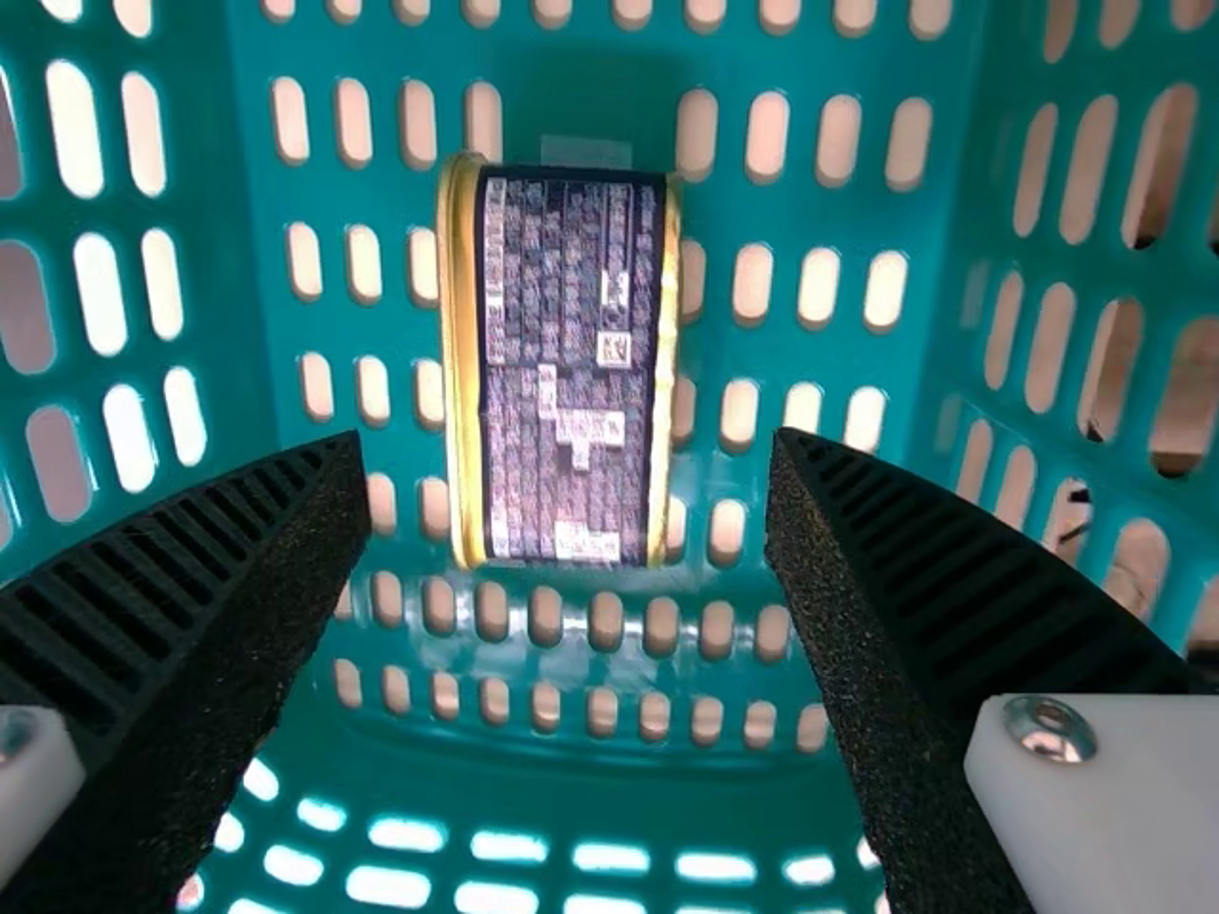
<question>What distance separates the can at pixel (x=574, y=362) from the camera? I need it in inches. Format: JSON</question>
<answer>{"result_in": 6.3}</answer>
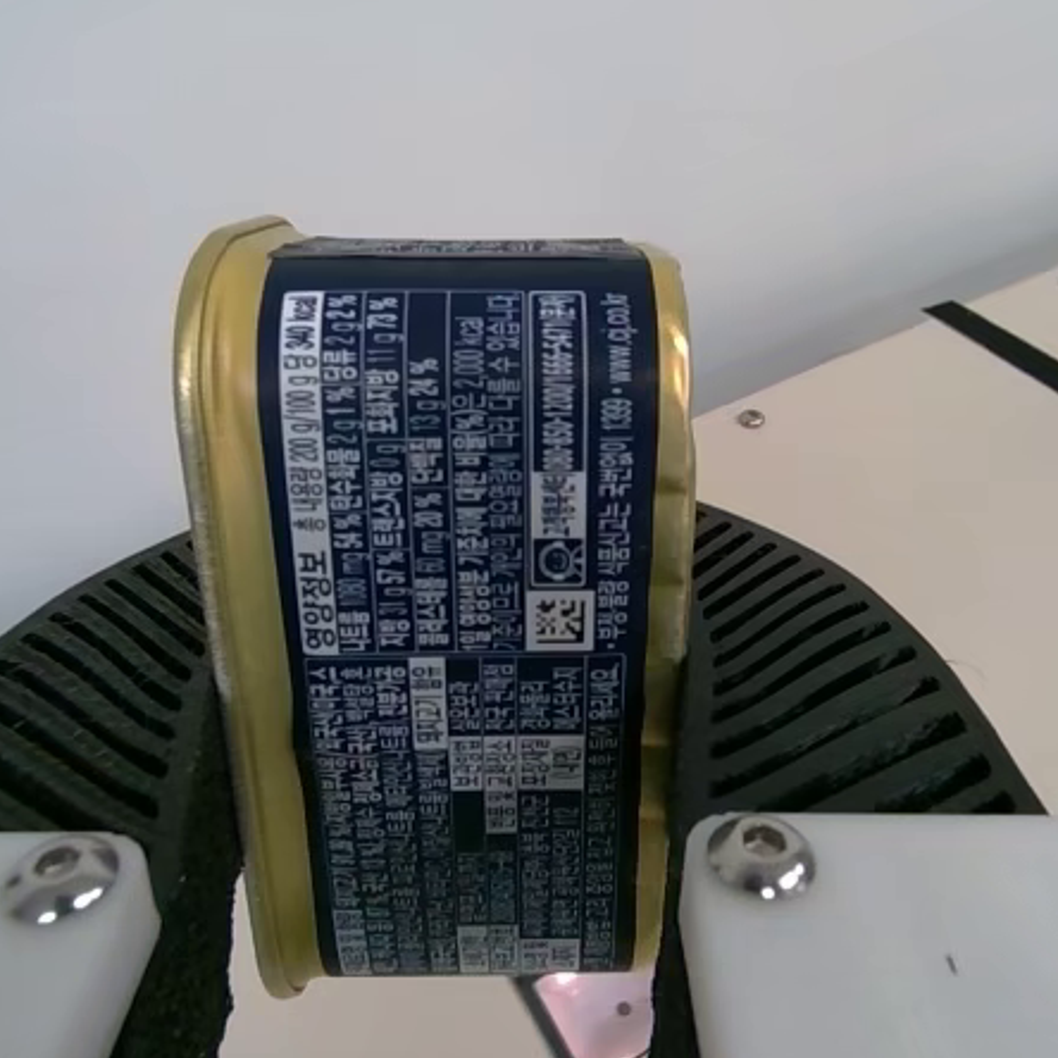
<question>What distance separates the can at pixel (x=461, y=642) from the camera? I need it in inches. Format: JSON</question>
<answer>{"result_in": 3.7}</answer>
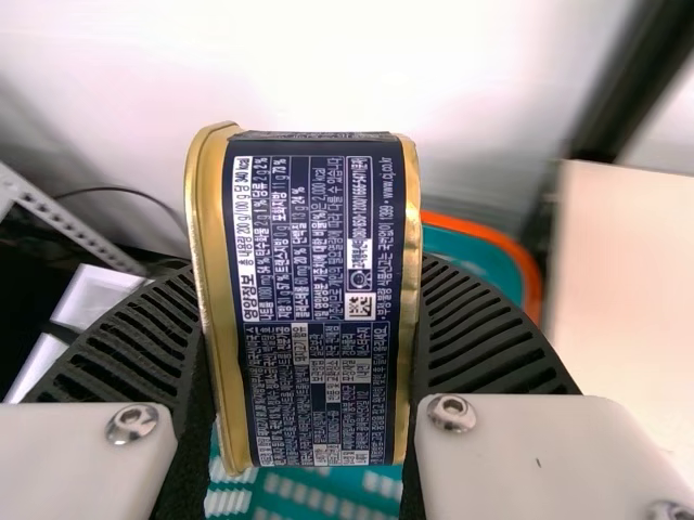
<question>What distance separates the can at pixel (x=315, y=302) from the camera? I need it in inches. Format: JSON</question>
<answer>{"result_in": 3.7}</answer>
